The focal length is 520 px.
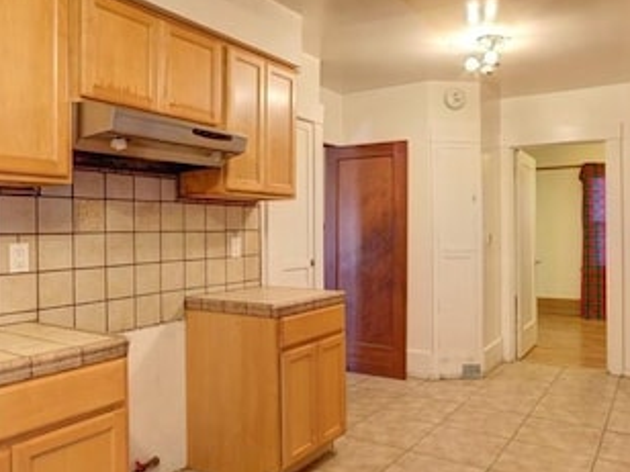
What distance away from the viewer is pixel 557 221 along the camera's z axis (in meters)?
7.19

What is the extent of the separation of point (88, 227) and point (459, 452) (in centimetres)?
217

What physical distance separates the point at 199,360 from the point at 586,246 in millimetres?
5793

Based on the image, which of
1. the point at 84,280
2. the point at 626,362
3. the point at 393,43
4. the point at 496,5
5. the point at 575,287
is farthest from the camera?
the point at 575,287

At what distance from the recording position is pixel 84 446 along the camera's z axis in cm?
158

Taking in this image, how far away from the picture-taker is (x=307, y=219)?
141 inches

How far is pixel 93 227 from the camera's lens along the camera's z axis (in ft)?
7.29

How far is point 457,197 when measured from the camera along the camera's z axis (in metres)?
4.19

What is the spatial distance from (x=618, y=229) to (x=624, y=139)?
73cm

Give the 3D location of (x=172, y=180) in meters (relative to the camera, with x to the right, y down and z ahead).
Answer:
(-0.68, -0.27, 2.57)

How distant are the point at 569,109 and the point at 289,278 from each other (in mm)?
2837

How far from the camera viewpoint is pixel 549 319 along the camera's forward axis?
22.2ft

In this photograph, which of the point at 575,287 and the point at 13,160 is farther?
the point at 575,287

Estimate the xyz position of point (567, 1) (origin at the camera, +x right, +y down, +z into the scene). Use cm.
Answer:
(131, -122, 261)

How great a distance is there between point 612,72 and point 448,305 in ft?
7.14

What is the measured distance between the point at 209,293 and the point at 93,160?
0.88 meters

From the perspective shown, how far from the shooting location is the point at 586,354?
4.90m

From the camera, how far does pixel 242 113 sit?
8.34ft

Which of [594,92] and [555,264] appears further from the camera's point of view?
[555,264]

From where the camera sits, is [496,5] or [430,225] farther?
[430,225]

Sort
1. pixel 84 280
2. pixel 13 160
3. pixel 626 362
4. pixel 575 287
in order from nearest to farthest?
pixel 13 160 < pixel 84 280 < pixel 626 362 < pixel 575 287

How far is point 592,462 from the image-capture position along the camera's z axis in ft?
8.59

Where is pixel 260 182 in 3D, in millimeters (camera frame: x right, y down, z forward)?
(-265, -270, 2633)
